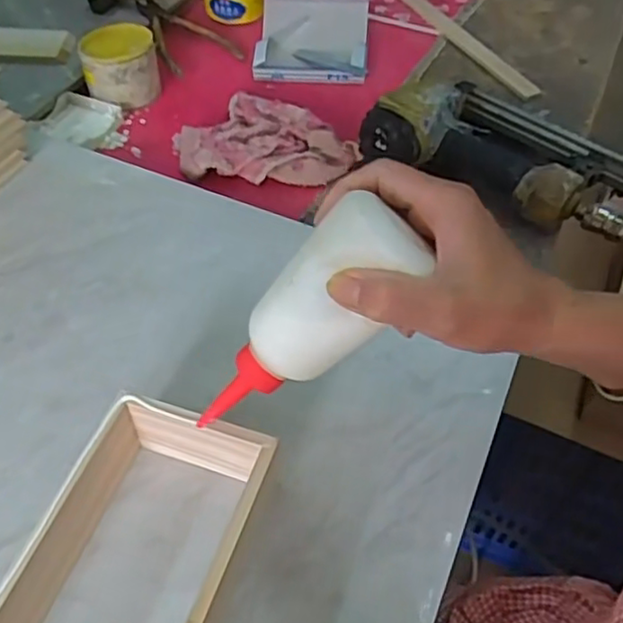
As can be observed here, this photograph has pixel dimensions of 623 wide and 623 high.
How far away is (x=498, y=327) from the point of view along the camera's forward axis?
1.042 ft

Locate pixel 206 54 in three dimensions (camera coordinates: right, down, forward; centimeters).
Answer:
(-12.3, -29.9, 76.2)

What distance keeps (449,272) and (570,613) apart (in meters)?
0.250

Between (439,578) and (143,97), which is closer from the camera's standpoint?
(439,578)

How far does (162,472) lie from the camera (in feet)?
1.378

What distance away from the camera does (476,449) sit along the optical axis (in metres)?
0.438

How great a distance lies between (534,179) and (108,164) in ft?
1.254

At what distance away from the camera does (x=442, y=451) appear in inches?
17.20

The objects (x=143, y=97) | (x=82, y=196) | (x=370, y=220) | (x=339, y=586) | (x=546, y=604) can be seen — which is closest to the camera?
(x=370, y=220)

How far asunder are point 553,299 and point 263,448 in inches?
6.87

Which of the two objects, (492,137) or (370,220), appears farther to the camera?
(492,137)

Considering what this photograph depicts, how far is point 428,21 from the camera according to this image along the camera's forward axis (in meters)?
0.841

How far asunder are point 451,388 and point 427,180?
7.24 inches

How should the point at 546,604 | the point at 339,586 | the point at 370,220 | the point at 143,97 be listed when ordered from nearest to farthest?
1. the point at 370,220
2. the point at 339,586
3. the point at 546,604
4. the point at 143,97

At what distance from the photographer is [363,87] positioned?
0.729 metres

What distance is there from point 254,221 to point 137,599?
0.315 m

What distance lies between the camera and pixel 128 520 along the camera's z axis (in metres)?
0.399

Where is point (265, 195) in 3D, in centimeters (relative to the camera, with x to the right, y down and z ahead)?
(-4.4, -11.0, 62.4)

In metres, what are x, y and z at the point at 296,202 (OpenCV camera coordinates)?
(-0.015, -0.104, 0.626)

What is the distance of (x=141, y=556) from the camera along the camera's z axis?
0.386 metres

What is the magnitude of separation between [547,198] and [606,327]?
0.796 feet

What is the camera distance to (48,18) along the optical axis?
31.68 inches

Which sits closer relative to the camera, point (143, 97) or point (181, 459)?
point (181, 459)
